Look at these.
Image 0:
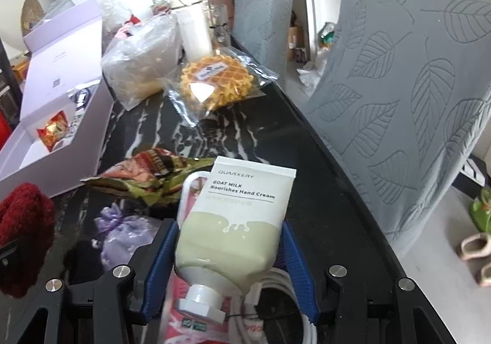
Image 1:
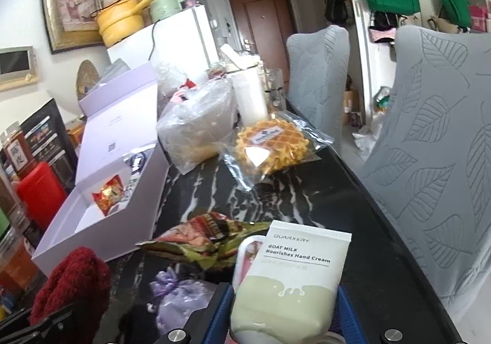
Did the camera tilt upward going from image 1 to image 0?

no

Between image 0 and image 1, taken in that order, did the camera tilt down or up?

up

